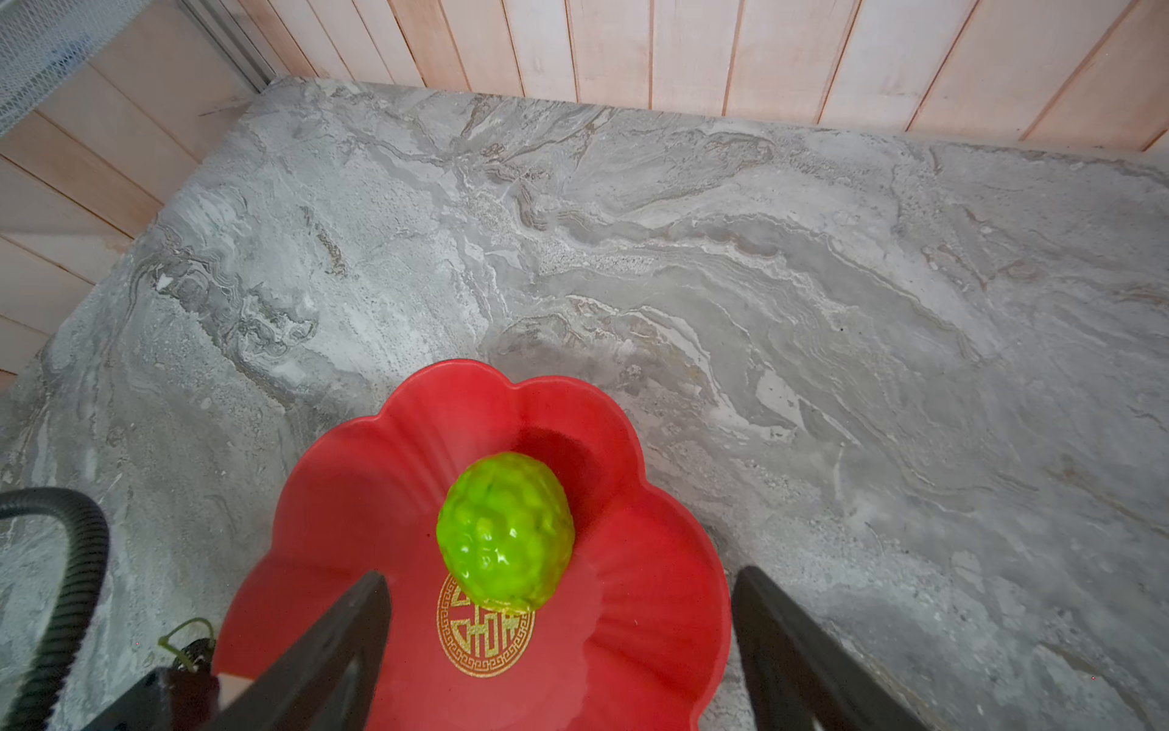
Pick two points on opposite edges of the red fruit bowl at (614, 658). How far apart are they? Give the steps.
Actual span ≈ 23.5 cm
Edges: (272, 545), (712, 545)
Span in pixels = 712 - 272 = 440 px
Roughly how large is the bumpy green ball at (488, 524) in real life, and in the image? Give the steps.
Actual span ≈ 6.5 cm
Edges: (444, 504), (568, 560)
Span in pixels = √((568 - 444)² + (560 - 504)²) = 136 px
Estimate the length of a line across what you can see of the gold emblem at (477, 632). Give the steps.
Actual span ≈ 5.5 cm
Edges: (436, 614), (522, 653)
Span in pixels = √((522 - 436)² + (653 - 614)²) = 94 px
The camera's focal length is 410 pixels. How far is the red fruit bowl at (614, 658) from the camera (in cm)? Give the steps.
Distance from the camera = focal length · actual span / span in pixels = 410 · 23.5 / 440 = 21.9 cm
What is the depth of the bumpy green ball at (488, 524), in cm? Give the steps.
Distance from the camera = focal length · actual span / span in pixels = 410 · 6.5 / 136 = 19.6 cm
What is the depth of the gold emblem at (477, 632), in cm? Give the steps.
Distance from the camera = focal length · actual span / span in pixels = 410 · 5.5 / 94 = 24.0 cm
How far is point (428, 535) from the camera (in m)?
0.26
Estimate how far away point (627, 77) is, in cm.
38.6
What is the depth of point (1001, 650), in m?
0.18
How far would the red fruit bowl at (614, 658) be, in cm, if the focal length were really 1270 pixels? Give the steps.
Distance from the camera = focal length · actual span / span in pixels = 1270 · 23.5 / 440 = 67.8 cm
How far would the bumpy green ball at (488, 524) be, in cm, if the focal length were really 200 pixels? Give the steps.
Distance from the camera = focal length · actual span / span in pixels = 200 · 6.5 / 136 = 9.6 cm
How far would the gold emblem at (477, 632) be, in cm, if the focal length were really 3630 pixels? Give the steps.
Distance from the camera = focal length · actual span / span in pixels = 3630 · 5.5 / 94 = 212.4 cm
